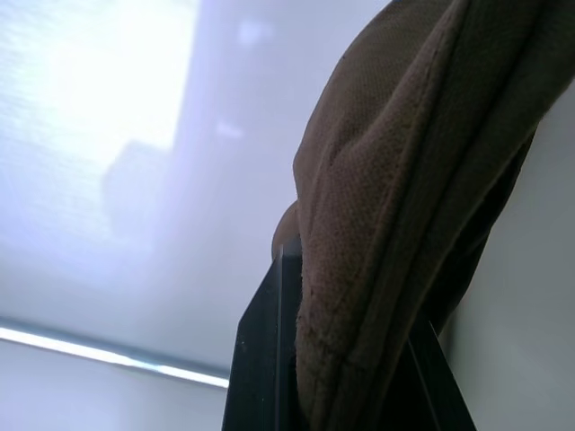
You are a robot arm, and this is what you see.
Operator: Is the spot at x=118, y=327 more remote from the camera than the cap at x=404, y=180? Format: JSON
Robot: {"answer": true}
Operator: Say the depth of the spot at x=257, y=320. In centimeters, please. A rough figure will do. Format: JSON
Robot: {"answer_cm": 7}
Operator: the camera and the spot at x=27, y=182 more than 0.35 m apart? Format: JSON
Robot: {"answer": true}
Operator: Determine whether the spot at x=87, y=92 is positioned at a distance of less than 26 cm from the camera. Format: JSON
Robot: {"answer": false}
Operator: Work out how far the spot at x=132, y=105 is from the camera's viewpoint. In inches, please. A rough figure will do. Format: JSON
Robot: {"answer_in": 22}
